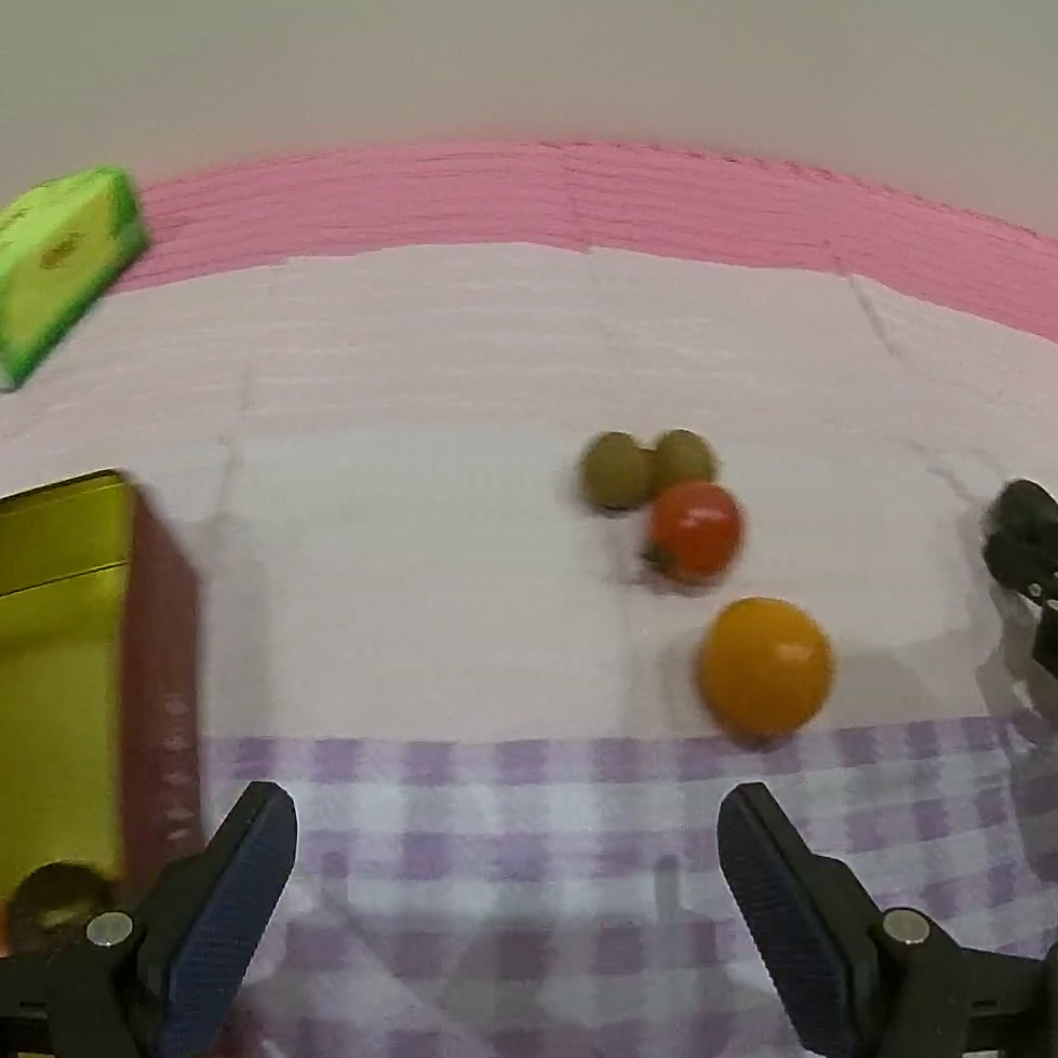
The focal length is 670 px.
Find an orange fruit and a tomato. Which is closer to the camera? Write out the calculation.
Orange fruit: pixel (766, 664), depth ≈ 16.3 cm
Tomato: pixel (694, 518), depth ≈ 18.8 cm
Comparison: 16.3 < 18.8
Closer to the camera: orange fruit
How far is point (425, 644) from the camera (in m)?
0.195
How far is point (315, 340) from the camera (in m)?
0.262
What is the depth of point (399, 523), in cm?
21.5
